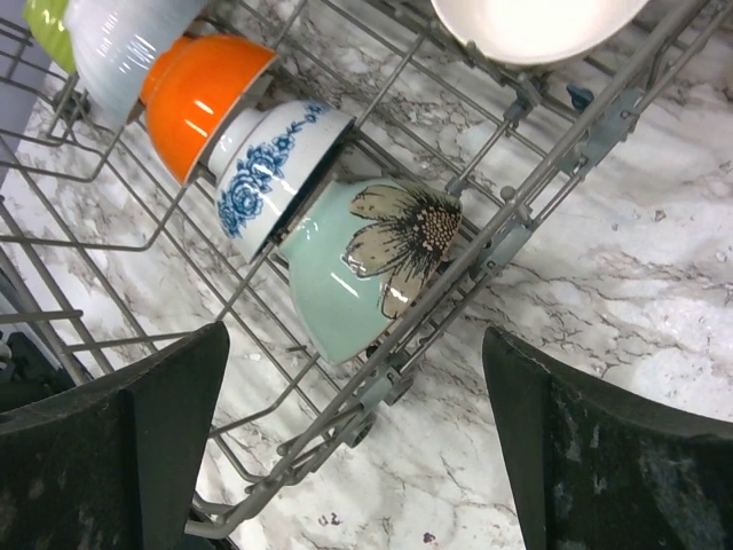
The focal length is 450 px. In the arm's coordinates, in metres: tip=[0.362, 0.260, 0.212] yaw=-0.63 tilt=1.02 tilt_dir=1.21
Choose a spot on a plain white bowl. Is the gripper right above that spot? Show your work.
Plain white bowl: pixel (512, 31)
Going straight down, the gripper lands at: (391, 333)
Offset right in the image: about 0.047 m
Offset up in the image: about 0.166 m
Image right, in the arm's axes = (cos(yaw), sin(yaw)) = (cos(-0.63), sin(-0.63)) = (0.808, -0.589)
Image up, in the arm's axes = (-sin(yaw), cos(yaw)) = (0.589, 0.808)
Move = offset right * image right + offset up * image up = 0.047 * (0.808, -0.589) + 0.166 * (0.589, 0.808) = (0.136, 0.106) m
Goal = tip + move = (0.362, 0.260) + (0.136, 0.106) = (0.498, 0.366) m
Length of the move = sqrt(0.136^2 + 0.106^2) = 0.172 m
Lined up (within 0.02 m)? 0.172 >= 0.02, so no
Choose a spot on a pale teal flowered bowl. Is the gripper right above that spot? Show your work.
Pale teal flowered bowl: pixel (370, 241)
Going straight down, the gripper lands at: (391, 333)
Offset right in the image: about -0.018 m
Offset up in the image: about 0.043 m
Image right, in the arm's axes = (cos(yaw), sin(yaw)) = (cos(-0.63), sin(-0.63)) = (0.808, -0.589)
Image up, in the arm's axes = (-sin(yaw), cos(yaw)) = (0.589, 0.808)
Move = offset right * image right + offset up * image up = -0.018 * (0.808, -0.589) + 0.043 * (0.589, 0.808) = (0.011, 0.045) m
Goal = tip + move = (0.362, 0.260) + (0.011, 0.045) = (0.373, 0.305) m
Length of the move = sqrt(0.011^2 + 0.045^2) = 0.046 m
Lined up (within 0.02 m)? 0.046 >= 0.02, so no
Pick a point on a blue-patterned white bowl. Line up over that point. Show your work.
Blue-patterned white bowl: pixel (286, 151)
Going straight down, the gripper lands at: (391, 333)
Offset right in the image: about -0.068 m
Offset up in the image: about 0.097 m
Image right, in the arm's axes = (cos(yaw), sin(yaw)) = (cos(-0.63), sin(-0.63)) = (0.808, -0.589)
Image up, in the arm's axes = (-sin(yaw), cos(yaw)) = (0.589, 0.808)
Move = offset right * image right + offset up * image up = -0.068 * (0.808, -0.589) + 0.097 * (0.589, 0.808) = (0.002, 0.118) m
Goal = tip + move = (0.362, 0.260) + (0.002, 0.118) = (0.364, 0.378) m
Length of the move = sqrt(0.002^2 + 0.118^2) = 0.118 m
Lined up before moving (within 0.02 m)? 0.118 >= 0.02, so no
